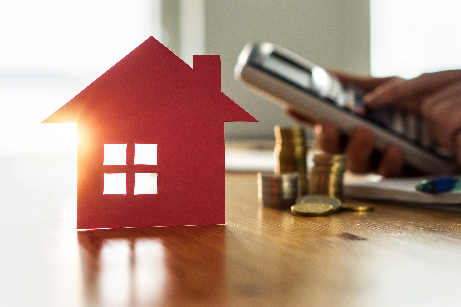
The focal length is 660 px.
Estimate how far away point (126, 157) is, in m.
0.322
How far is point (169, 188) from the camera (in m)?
0.323
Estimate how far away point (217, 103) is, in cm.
32.7
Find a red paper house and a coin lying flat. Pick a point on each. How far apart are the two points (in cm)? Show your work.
Red paper house: pixel (152, 141), depth ≈ 32.4 cm
Coin lying flat: pixel (312, 209), depth ≈ 35.4 cm
Gap in the image plane ≈ 8.7 cm
Depth gap = 35.4 - 32.4 = 3.0 cm
Total distance = √(gap in the image plane² + depth gap²) = √(8.7² + 3.0²) = 9.2 cm
